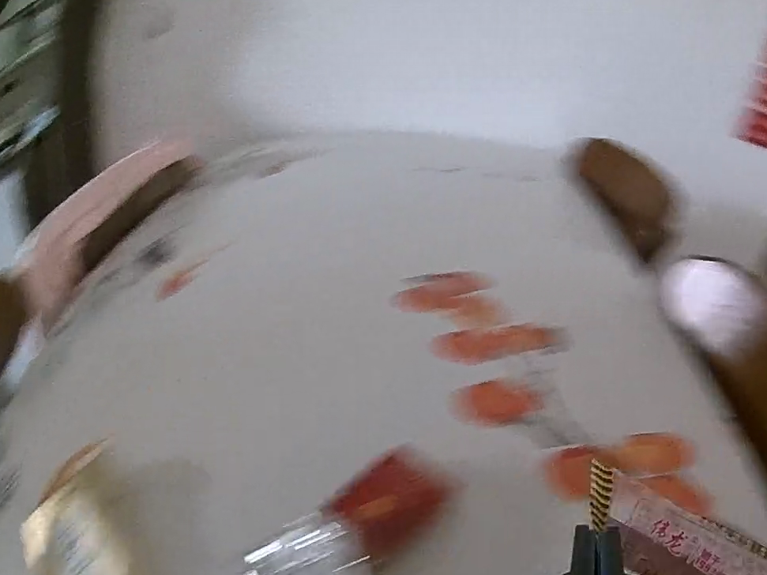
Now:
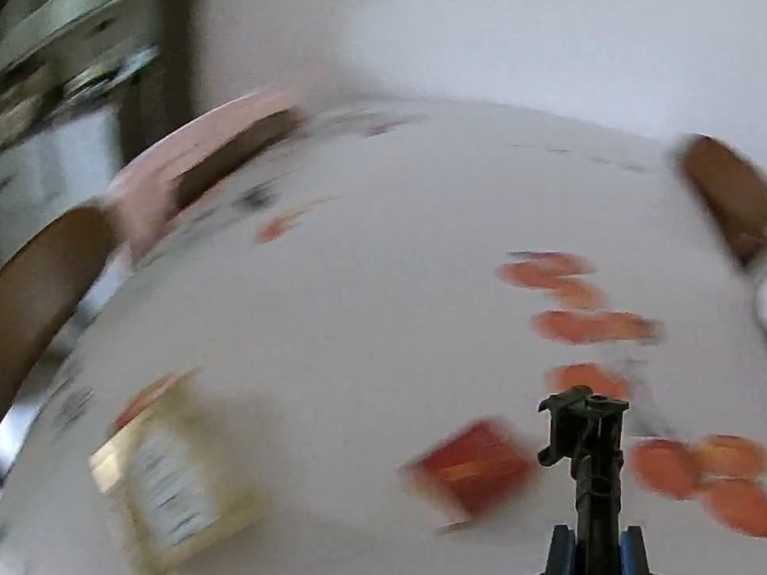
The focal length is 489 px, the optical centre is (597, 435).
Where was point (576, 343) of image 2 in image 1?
[479, 361]
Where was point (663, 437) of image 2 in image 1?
[579, 444]
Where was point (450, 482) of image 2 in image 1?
[368, 519]
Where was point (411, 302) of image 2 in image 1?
[312, 340]
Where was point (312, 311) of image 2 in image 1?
[216, 363]
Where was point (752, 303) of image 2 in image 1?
[657, 297]
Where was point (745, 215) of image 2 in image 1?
[642, 211]
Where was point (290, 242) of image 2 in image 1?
[190, 295]
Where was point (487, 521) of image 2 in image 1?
[409, 557]
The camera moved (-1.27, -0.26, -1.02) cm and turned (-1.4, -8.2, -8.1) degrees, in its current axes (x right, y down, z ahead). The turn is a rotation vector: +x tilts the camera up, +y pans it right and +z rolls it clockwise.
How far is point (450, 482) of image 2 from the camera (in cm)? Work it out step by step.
Match in image 1: (368, 519)
Lens distortion: too large to triangulate
Estimated depth ~ 28.3 cm
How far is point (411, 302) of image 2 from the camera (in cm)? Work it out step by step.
Match in image 1: (312, 340)
Lens distortion: too large to triangulate
Estimated depth ~ 42.1 cm
